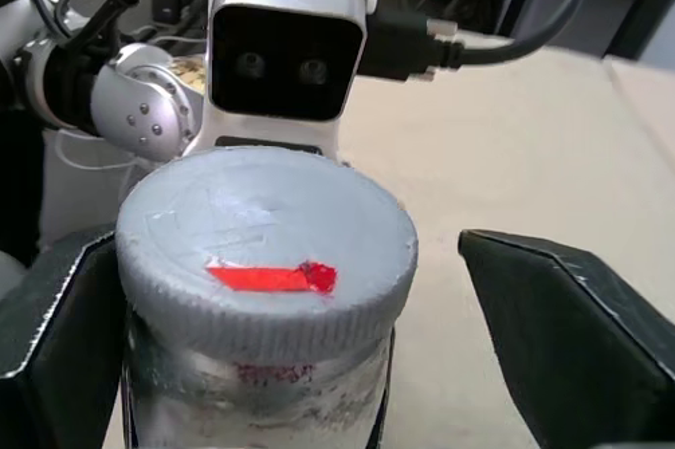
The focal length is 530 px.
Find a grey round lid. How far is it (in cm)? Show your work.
Location: (239, 205)
Edges: (118, 255), (416, 255)
Size in pixels = 416 - 118 = 298 px
Real size ≈ 4.5 cm
Distance = focal length * real size / size in pixels = 530 * 4.5 / 298 = 8.0 cm
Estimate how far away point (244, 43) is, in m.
0.146
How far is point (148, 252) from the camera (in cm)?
7.3
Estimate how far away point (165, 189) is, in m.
0.086
